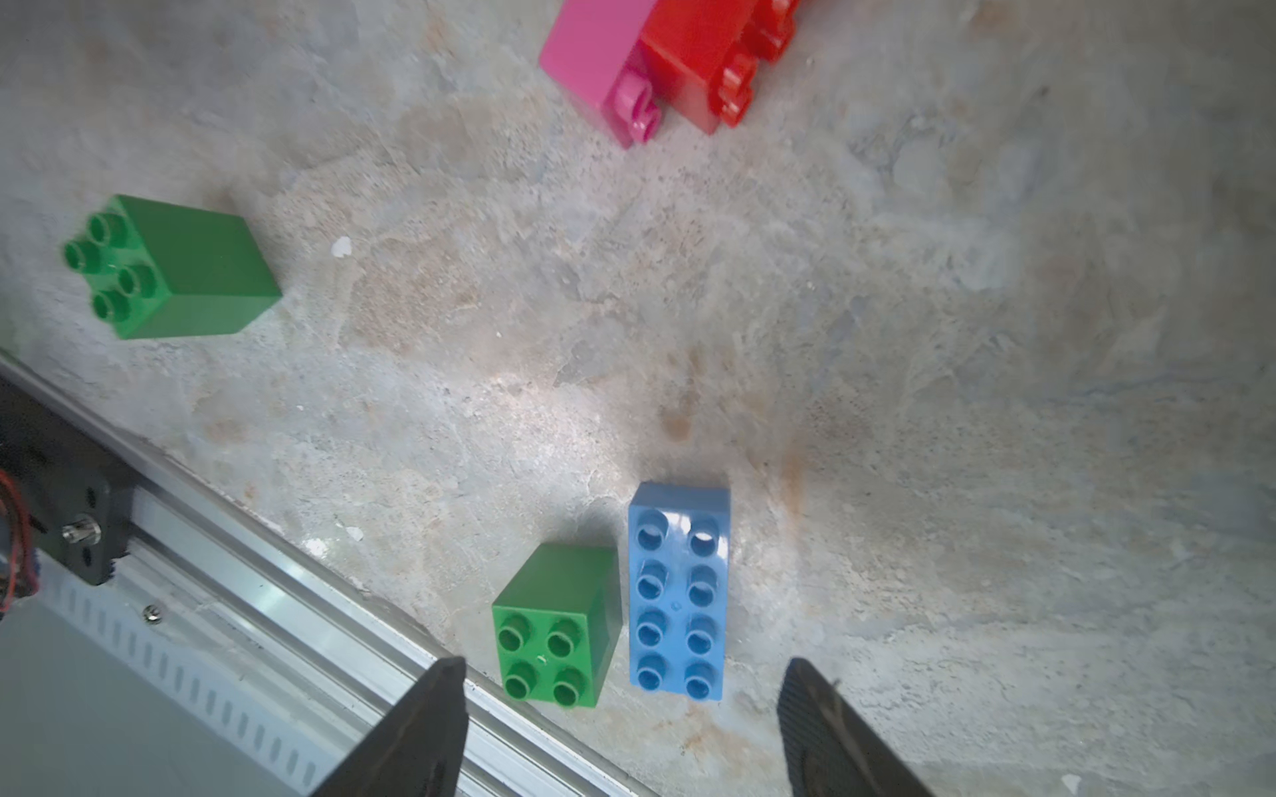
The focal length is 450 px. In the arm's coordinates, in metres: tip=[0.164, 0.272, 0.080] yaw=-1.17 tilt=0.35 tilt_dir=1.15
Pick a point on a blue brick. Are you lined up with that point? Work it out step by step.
Blue brick: pixel (679, 594)
Where the gripper would land: (662, 558)
Gap right in the image ≈ 0.006 m
Gap up in the image ≈ -0.011 m
Image right, in the arm's axes = (cos(yaw), sin(yaw)) = (cos(-1.17), sin(-1.17)) = (0.390, -0.921)
Image up, in the arm's axes = (-sin(yaw), cos(yaw)) = (0.921, 0.390)
Move = gap right * image right + gap up * image up = 0.006 * (0.390, -0.921) + (-0.011) * (0.921, 0.390) = (-0.008, -0.010) m
New position = tip + move = (0.164, 0.272) + (-0.008, -0.010) = (0.156, 0.262) m
Length of the move = sqrt((-0.008)^2 + (-0.010)^2) = 0.013 m
Lined up (within 0.02 m)? 0.013 < 0.02, so yes
